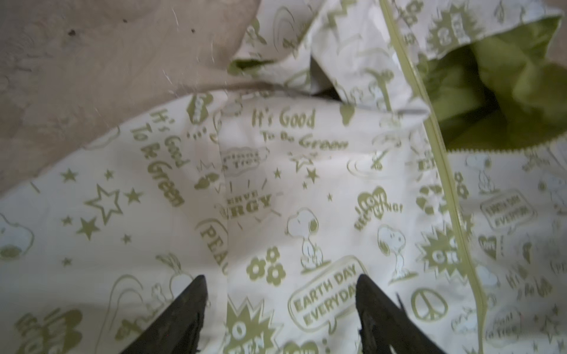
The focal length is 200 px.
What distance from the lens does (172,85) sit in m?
0.193

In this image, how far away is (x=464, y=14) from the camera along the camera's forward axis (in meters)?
0.166

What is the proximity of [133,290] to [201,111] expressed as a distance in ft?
0.467

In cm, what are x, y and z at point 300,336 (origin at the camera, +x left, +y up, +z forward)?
(-1.5, -12.3, 16.1)

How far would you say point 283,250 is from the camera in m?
0.167

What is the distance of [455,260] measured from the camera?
0.654ft

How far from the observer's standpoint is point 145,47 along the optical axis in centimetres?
19.5

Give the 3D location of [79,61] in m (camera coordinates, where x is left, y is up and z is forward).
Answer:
(0.184, 0.097, 0.180)

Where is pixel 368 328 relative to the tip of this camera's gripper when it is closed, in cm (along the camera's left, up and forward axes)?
(-3.7, -1.1, -1.1)

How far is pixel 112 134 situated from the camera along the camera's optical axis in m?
0.159

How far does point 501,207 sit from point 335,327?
0.228 m

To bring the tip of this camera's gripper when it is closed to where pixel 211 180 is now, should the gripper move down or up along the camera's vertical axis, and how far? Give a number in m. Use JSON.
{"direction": "up", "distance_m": 0.046}

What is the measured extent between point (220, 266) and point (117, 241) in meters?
0.075

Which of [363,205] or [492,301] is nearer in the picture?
[363,205]

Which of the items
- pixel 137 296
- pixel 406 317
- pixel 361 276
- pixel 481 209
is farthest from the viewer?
pixel 481 209

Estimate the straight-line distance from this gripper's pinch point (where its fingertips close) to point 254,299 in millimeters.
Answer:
72

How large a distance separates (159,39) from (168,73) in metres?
0.037

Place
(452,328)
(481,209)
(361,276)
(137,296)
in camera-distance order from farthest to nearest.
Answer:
(481,209) > (452,328) > (137,296) > (361,276)

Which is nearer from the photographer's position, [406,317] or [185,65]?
[406,317]

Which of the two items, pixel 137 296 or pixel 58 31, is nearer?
pixel 137 296

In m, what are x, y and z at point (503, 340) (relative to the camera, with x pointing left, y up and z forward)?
(-0.230, -0.161, 0.205)

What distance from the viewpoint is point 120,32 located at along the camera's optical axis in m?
0.193

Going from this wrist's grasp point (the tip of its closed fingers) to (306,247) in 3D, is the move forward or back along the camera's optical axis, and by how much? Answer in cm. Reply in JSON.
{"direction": "forward", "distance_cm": 7.7}

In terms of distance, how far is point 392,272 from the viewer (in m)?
0.187

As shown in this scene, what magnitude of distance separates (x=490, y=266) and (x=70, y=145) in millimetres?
422

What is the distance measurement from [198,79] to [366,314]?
0.722ft

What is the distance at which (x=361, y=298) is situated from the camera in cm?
9.1
